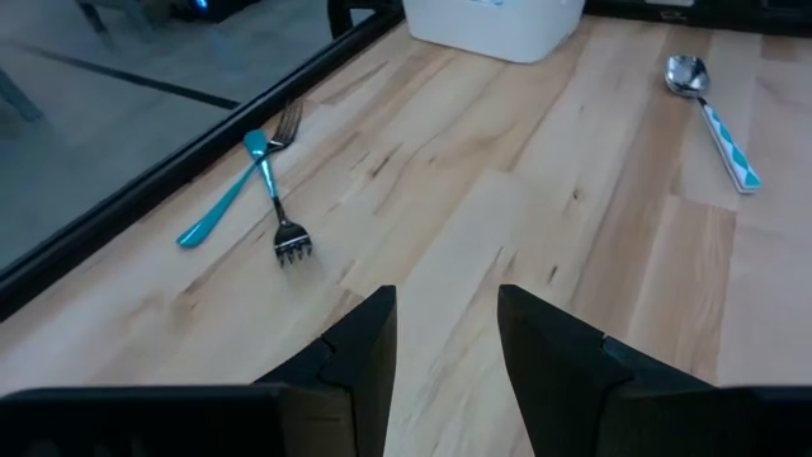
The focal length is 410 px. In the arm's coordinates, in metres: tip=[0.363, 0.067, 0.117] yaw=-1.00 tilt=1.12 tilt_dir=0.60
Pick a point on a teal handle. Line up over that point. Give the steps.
Teal handle: at (190, 240)
Going straight down, the gripper lands at: (448, 451)
Gap right in the image ~ -0.185 m
Gap up in the image ~ 0.150 m
Image right, in the arm's axes = (cos(yaw), sin(yaw)) = (cos(-1.00), sin(-1.00)) = (0.540, -0.841)
Image up, in the arm's axes = (-sin(yaw), cos(yaw)) = (0.841, 0.540)
Move = gap right * image right + gap up * image up = -0.185 * (0.540, -0.841) + 0.150 * (0.841, 0.540) = (0.026, 0.237) m
New position = tip + move = (0.363, 0.067) + (0.026, 0.237) = (0.389, 0.304) m
Distance to move = sqrt(0.026**2 + 0.237**2) = 0.238 m
Lined up already (within 0.02 m)? 0.238 >= 0.02, so no
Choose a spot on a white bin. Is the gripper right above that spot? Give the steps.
White bin: at (511, 31)
Going straight down, the gripper lands at: (448, 451)
Gap right in the image ~ 0.090 m
Gap up in the image ~ 0.379 m
Image right, in the arm's axes = (cos(yaw), sin(yaw)) = (cos(-1.00), sin(-1.00)) = (0.540, -0.841)
Image up, in the arm's axes = (-sin(yaw), cos(yaw)) = (0.841, 0.540)
Move = gap right * image right + gap up * image up = 0.090 * (0.540, -0.841) + 0.379 * (0.841, 0.540) = (0.367, 0.129) m
New position = tip + move = (0.363, 0.067) + (0.367, 0.129) = (0.730, 0.196) m
Distance to move = sqrt(0.367**2 + 0.129**2) = 0.389 m
Lined up (within 0.02 m)? 0.389 >= 0.02, so no
